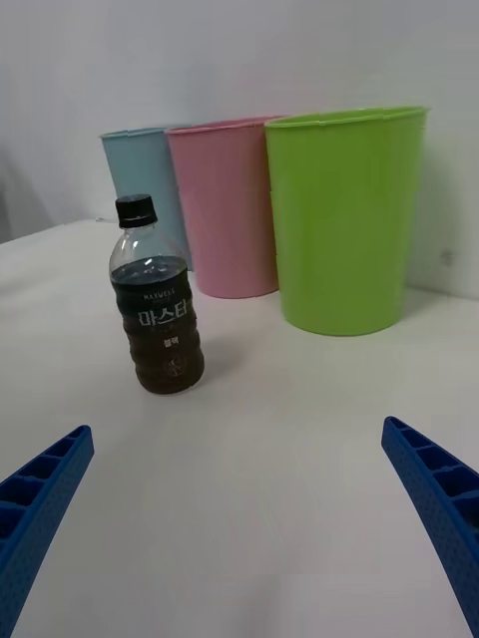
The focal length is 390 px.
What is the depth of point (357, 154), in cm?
34.1
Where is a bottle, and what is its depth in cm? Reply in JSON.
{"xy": [155, 304], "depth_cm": 32.7}
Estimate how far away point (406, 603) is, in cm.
20.5
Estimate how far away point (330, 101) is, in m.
0.50
